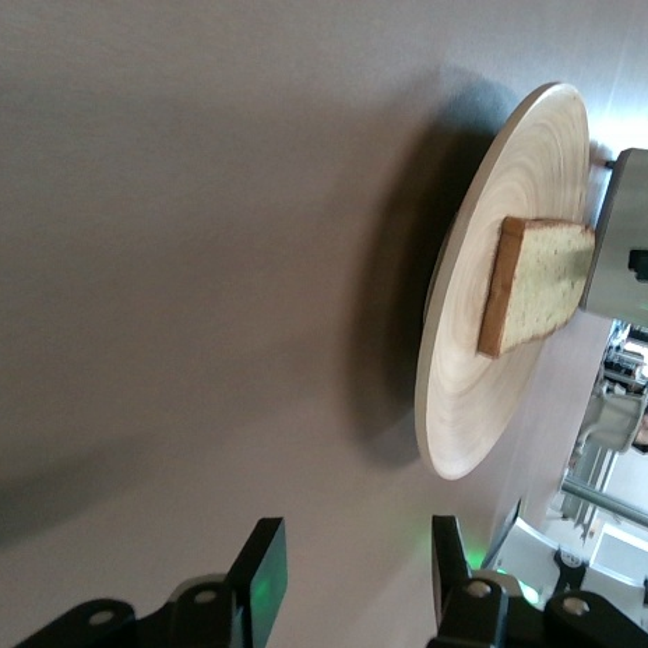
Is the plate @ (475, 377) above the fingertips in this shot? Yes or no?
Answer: Yes.
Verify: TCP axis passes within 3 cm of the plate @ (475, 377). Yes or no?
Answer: No
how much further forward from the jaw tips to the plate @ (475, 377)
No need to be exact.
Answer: 31 cm ahead.
